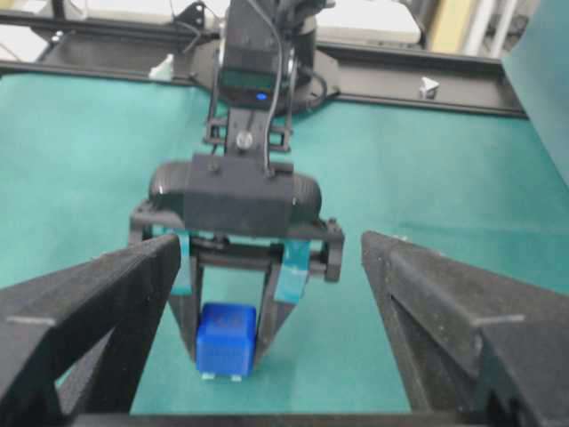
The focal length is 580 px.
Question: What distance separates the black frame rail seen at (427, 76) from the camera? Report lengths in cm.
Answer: 82.7 cm.

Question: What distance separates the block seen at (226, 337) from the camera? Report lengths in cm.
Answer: 35.5 cm.

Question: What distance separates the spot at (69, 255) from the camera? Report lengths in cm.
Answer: 48.1 cm.

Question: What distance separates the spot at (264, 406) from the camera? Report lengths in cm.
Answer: 40.6 cm.

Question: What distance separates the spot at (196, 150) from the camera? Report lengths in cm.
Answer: 63.6 cm.

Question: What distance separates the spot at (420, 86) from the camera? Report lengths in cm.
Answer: 80.0 cm.

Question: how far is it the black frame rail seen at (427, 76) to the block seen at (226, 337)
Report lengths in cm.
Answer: 59.9 cm.

